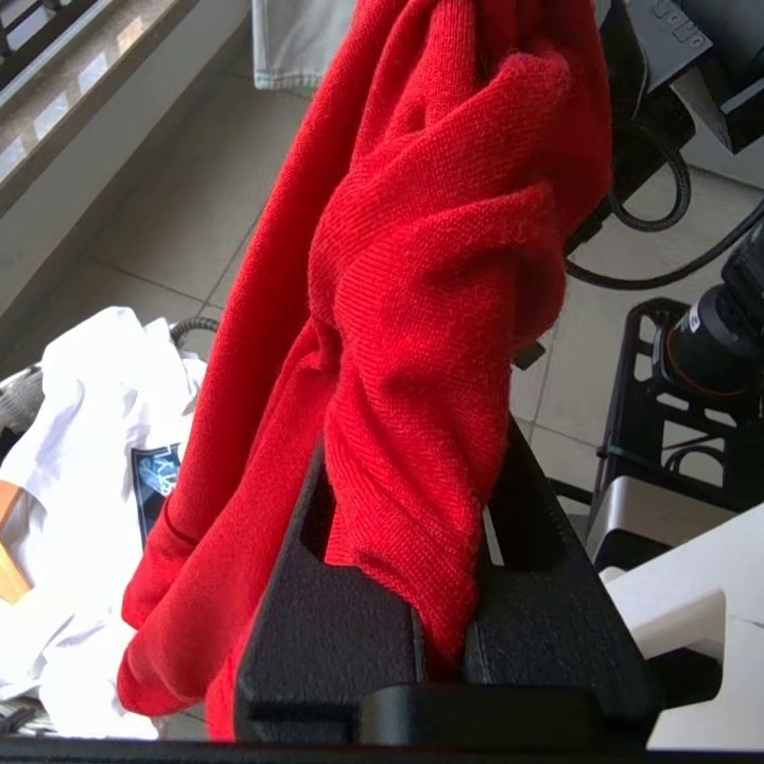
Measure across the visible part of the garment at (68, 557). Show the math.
Actual span ≈ 39.1 cm
Edges: (47, 713), (101, 313)
Apparent span = √((101 - 47)² + (713 - 313)²) = 404 px
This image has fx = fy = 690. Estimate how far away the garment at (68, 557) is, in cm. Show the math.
Depth = focal length × actual span / apparent span = 690 × 39.1 / 404 = 66.8 cm
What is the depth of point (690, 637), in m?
0.451
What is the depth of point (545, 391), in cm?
121.4
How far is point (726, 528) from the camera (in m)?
0.397
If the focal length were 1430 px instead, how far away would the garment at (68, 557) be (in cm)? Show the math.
Depth = focal length × actual span / apparent span = 1430 × 39.1 / 404 = 138.4 cm
